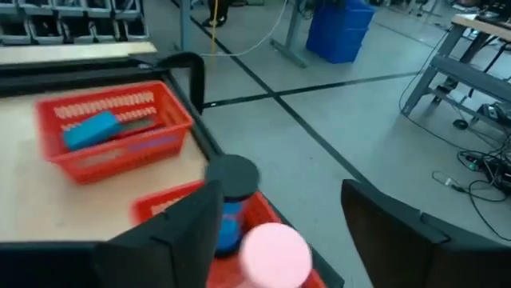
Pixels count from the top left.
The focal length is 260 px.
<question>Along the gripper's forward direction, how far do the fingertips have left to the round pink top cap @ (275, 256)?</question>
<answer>Approx. 2.6cm</answer>
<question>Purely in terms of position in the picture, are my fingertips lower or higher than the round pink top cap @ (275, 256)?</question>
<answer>Higher</answer>
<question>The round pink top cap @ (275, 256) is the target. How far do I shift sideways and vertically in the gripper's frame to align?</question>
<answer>Right: 0.1cm; down: 6.1cm</answer>
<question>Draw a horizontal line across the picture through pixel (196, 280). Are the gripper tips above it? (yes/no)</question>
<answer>Yes</answer>
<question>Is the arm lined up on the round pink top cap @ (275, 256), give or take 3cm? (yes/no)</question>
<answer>No</answer>
